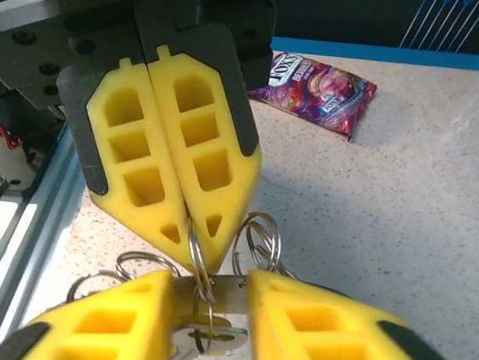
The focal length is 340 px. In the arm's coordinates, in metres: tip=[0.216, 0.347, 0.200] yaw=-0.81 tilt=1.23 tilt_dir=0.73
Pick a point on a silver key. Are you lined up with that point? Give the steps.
Silver key: pixel (227, 338)
Spot straight below the gripper: (207, 299)
Offset right in the picture: about 0.009 m
Offset up in the picture: about -0.005 m
Picture right, in the arm's axes = (cos(yaw), sin(yaw)) = (cos(-0.81), sin(-0.81)) = (0.689, -0.724)
Picture up, in the arm's axes = (-sin(yaw), cos(yaw)) = (0.724, 0.689)
Move = offset right * picture right + offset up * picture up = 0.009 * (0.689, -0.724) + (-0.005) * (0.724, 0.689) = (0.003, -0.010) m
New position = tip + move = (0.216, 0.347) + (0.003, -0.010) = (0.219, 0.337) m
Distance to move = sqrt(0.003^2 + (-0.010)^2) = 0.010 m
Lined up (within 0.02 m)? 0.010 < 0.02, so yes
